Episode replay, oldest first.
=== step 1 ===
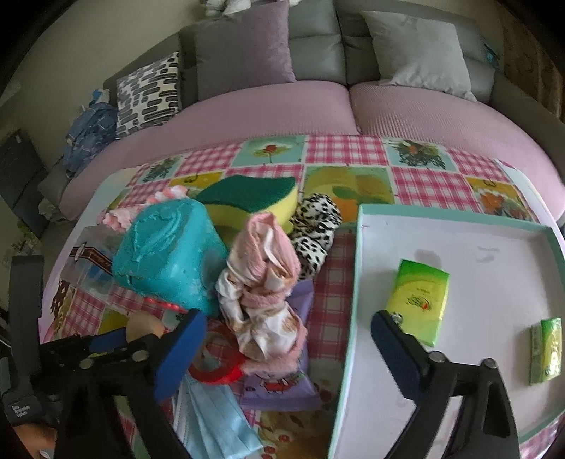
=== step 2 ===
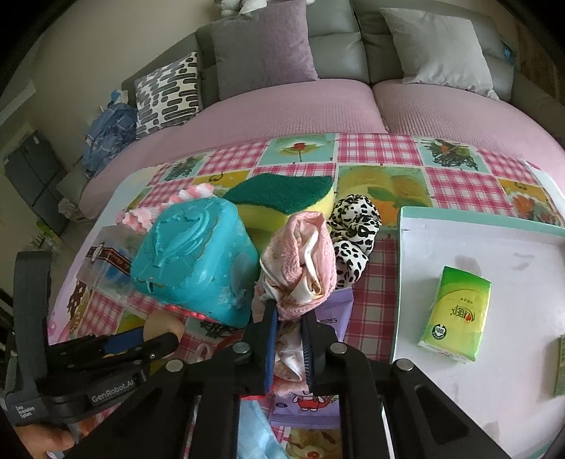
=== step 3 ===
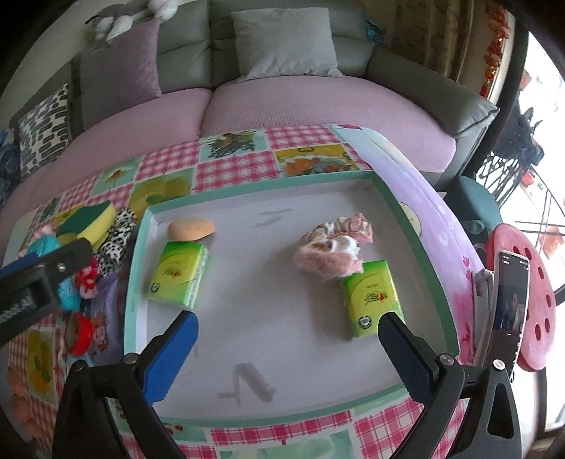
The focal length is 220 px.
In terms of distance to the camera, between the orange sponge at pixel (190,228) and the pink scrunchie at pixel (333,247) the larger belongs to the orange sponge.
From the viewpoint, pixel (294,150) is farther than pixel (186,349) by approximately 23cm.
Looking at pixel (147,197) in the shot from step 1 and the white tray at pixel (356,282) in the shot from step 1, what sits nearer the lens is the white tray at pixel (356,282) in the shot from step 1.
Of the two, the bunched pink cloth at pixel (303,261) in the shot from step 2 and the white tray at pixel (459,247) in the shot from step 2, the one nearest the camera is the bunched pink cloth.
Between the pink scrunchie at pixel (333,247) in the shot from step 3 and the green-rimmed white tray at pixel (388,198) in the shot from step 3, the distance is 13cm.
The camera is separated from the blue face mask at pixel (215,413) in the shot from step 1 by 12cm.
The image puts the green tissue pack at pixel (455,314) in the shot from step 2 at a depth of 11cm.
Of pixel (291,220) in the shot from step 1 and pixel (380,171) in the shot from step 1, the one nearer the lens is pixel (291,220) in the shot from step 1.
